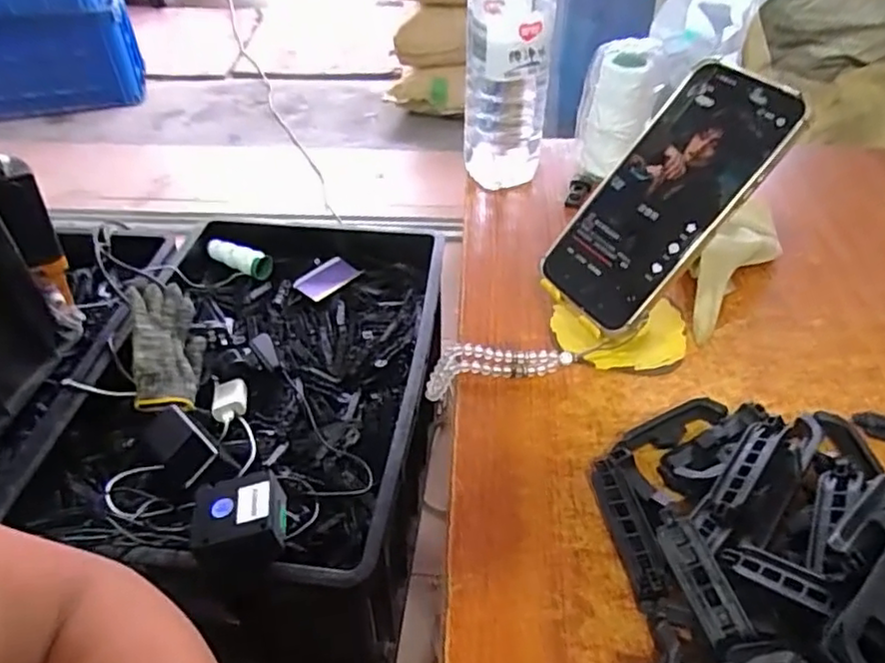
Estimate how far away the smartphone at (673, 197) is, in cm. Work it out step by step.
Edge pixels: (766, 79), (578, 308)
Real span across the line of sight ≈ 18.0 cm
Span in the image = √((766 - 578)² + (308 - 79)²) = 296 px
Focal length ≈ 640 px
Depth = focal length × real span / span in the image = 640 × 18.0 / 296 = 38.9 cm
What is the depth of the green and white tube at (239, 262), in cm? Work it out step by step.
Edge pixels: (207, 243), (272, 271)
Real span across the line of sight ≈ 11.5 cm
Span in the image = √((272 - 207)² + (271 - 243)²) = 71 px
Depth = focal length × real span / span in the image = 640 × 11.5 / 71 = 103.7 cm
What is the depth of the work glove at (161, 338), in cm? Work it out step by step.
Edge pixels: (174, 283), (184, 408)
Real span across the line of sight ≈ 16.7 cm
Span in the image = √((184 - 174)² + (408 - 283)²) = 125 px
Depth = focal length × real span / span in the image = 640 × 16.7 / 125 = 85.5 cm
